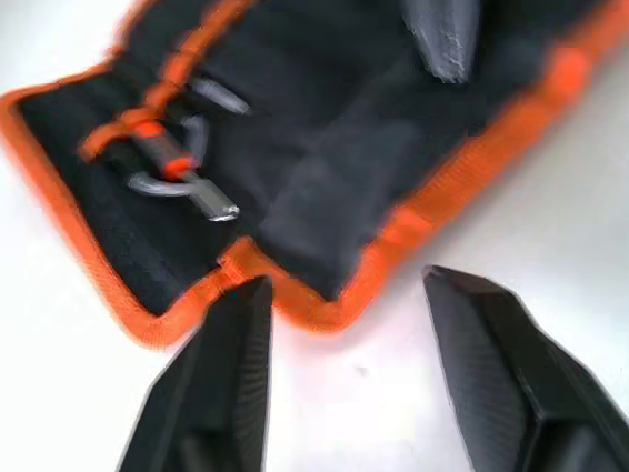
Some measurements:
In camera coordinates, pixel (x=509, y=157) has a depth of 4.4 inches.
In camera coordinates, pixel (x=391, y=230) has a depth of 4.4 inches.
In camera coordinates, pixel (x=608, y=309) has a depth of 3.8 inches.
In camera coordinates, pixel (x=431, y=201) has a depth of 4.4 inches.
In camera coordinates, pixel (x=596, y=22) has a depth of 4.4 inches.
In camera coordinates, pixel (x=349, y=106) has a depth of 5.5 inches.
